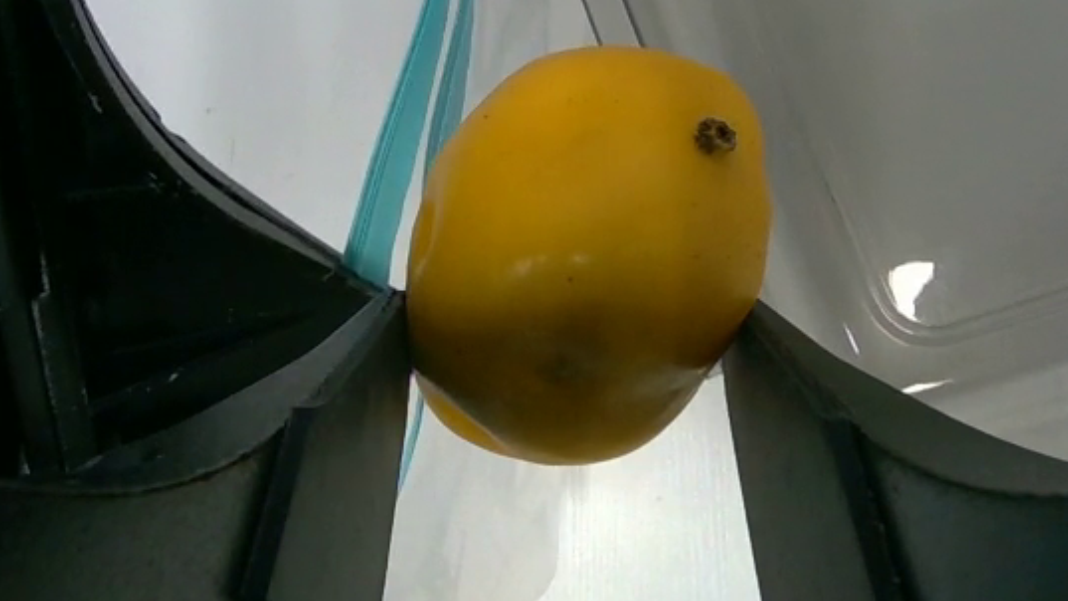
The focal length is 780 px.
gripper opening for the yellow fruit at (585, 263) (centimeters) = 5.7
